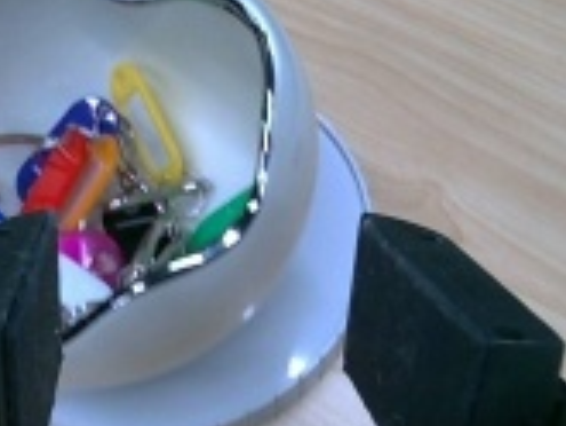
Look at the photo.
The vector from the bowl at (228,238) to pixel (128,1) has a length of 6.5 cm.
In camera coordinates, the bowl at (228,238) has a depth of 17.3 cm.
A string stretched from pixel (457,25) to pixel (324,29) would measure 5.8 cm.
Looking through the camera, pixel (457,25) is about 35.1 cm away.
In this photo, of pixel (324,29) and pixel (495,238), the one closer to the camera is pixel (495,238).
